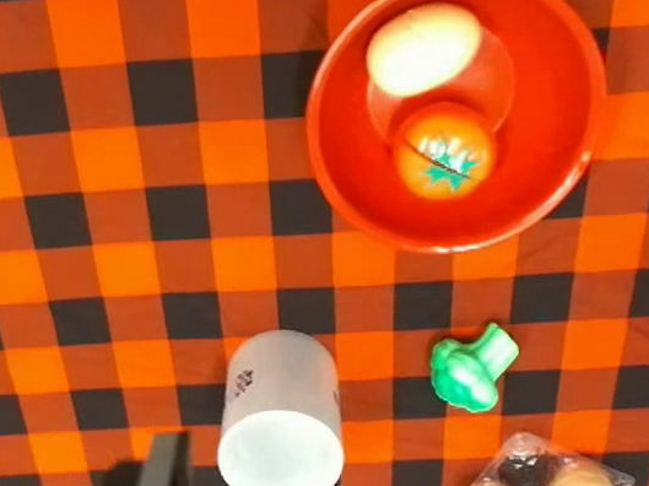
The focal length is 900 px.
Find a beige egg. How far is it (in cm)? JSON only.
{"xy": [425, 44], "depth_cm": 49.6}
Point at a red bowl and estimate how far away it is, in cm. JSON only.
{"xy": [534, 81], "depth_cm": 53.0}
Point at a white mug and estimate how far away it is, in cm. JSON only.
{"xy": [282, 455], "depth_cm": 58.4}
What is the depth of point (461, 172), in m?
0.530
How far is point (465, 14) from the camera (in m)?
0.496
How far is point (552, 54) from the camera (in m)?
0.501
